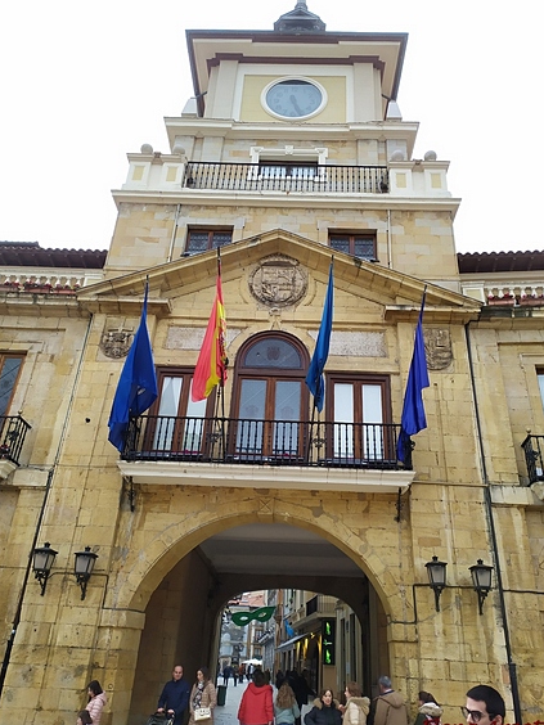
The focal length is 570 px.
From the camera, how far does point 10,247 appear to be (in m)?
13.1

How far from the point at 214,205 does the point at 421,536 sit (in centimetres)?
850

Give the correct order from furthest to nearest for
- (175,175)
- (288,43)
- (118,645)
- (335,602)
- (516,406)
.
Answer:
(335,602) → (288,43) → (175,175) → (516,406) → (118,645)

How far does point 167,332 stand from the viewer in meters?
11.4

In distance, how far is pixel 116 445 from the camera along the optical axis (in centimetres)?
925

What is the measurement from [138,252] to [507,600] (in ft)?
32.1

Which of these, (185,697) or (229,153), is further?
(229,153)

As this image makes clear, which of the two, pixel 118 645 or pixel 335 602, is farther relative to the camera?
pixel 335 602

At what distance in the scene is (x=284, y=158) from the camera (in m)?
15.0

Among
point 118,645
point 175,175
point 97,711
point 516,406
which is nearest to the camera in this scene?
point 97,711

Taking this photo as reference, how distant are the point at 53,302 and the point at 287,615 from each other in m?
31.8

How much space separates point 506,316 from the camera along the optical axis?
1095 centimetres

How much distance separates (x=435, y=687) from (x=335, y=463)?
354 centimetres

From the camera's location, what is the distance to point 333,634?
23.6m

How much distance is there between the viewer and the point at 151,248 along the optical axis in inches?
497

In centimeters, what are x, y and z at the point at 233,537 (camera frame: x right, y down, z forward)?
(-86, 394, 1276)

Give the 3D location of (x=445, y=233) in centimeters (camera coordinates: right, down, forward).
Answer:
(384, -286, 1249)

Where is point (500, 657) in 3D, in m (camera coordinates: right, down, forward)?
(3.41, 4.39, 8.43)

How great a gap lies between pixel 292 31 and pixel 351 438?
14120 mm

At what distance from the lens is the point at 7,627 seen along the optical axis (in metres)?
8.93

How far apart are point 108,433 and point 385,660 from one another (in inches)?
283

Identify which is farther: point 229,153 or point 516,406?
point 229,153

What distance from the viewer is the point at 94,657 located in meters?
8.67
